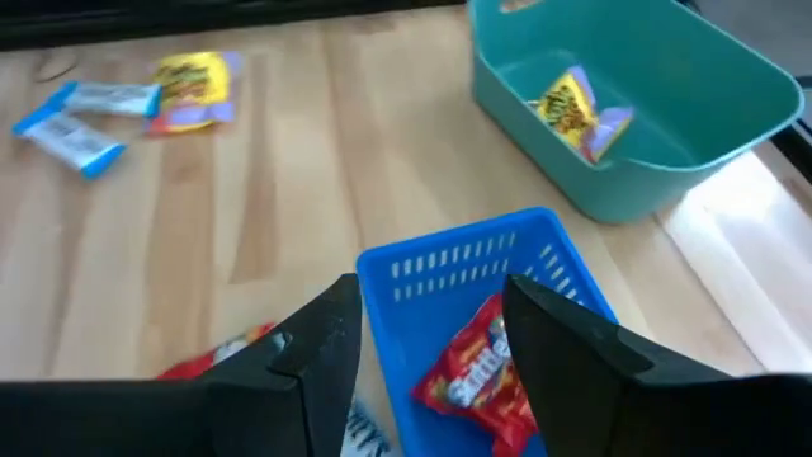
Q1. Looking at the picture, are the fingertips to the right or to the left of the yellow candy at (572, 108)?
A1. Left

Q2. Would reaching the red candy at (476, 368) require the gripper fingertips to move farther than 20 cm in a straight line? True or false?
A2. False

